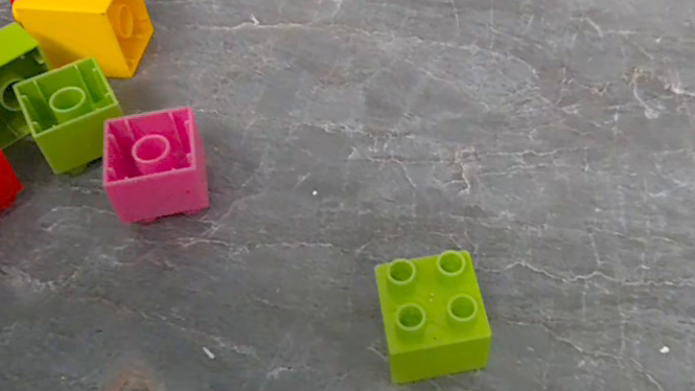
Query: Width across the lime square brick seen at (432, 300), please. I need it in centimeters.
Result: 3.1
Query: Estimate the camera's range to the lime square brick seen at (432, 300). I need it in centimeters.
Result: 22.1
